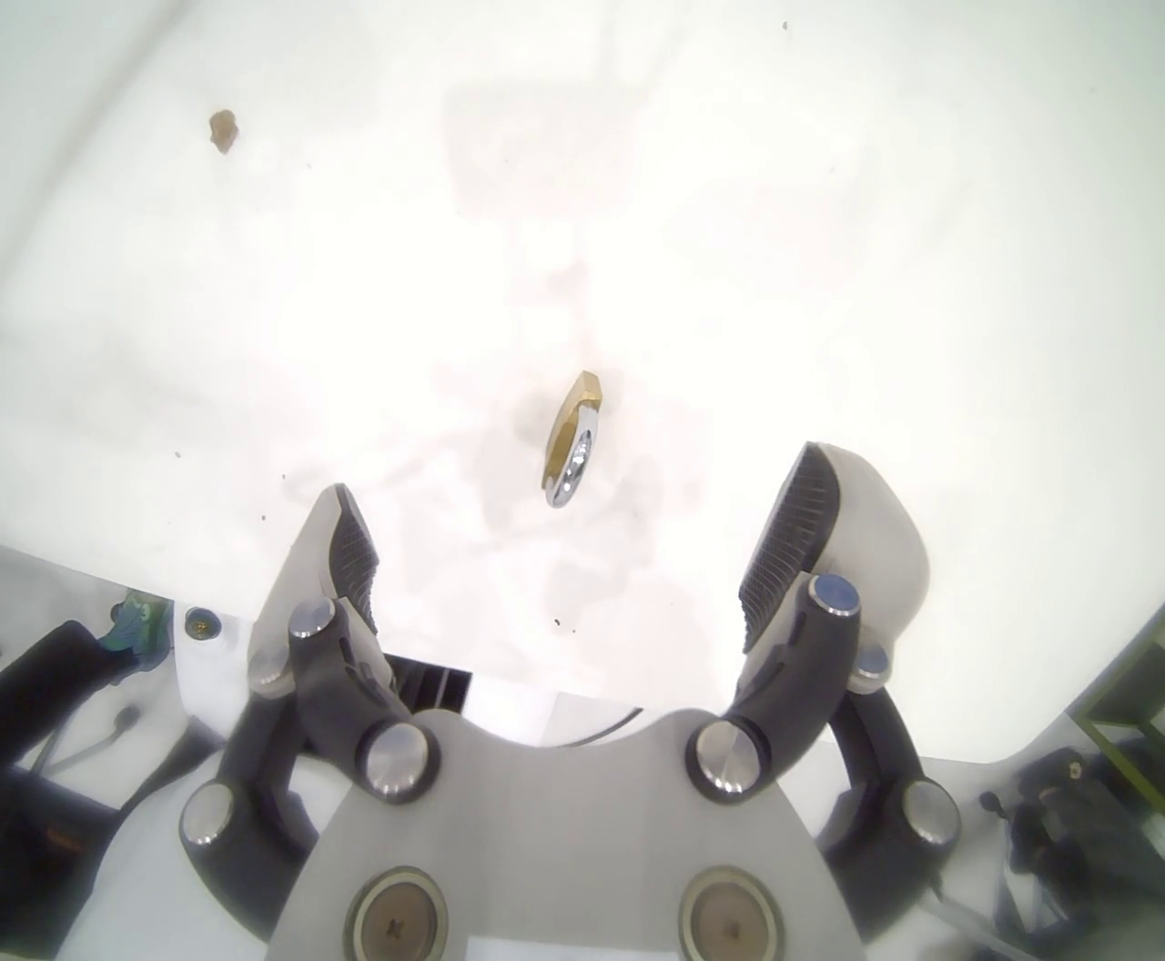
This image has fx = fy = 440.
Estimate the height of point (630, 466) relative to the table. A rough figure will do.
0.00 m.

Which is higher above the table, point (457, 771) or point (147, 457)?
Point (457, 771).

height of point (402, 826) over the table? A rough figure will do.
0.16 m.

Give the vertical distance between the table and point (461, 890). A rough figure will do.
0.17 m.

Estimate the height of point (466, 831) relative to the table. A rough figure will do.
0.16 m.

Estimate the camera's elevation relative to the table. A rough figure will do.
0.19 m.

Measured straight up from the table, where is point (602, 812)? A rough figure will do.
0.16 m.

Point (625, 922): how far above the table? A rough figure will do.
0.17 m.

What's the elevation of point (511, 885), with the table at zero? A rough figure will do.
0.17 m.

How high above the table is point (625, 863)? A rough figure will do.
0.16 m.

